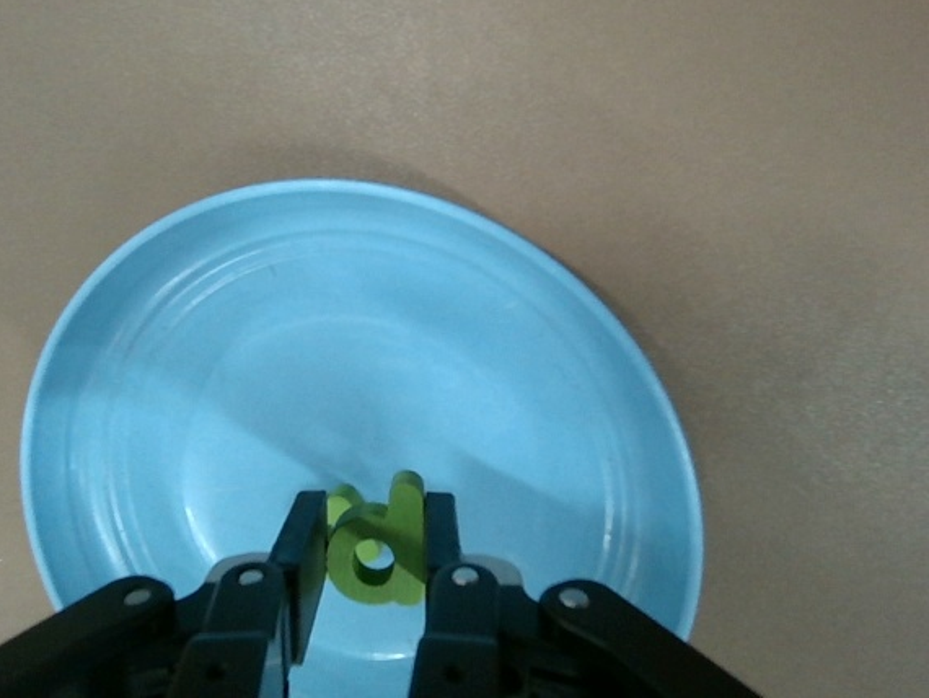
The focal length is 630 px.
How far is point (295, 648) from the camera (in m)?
0.127
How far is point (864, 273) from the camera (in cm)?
16.4
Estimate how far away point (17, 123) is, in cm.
19.8
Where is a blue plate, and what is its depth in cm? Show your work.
Position in the image: (289, 338)
Edge pixels: (33, 385), (673, 415)
Apparent span = sqrt((673 - 33)^2 + (415 - 385)^2) = 641 px
True span ≈ 17.8 cm
Distance from the camera = focal length * true span / apparent span = 630 * 17.8 / 641 = 17.5 cm
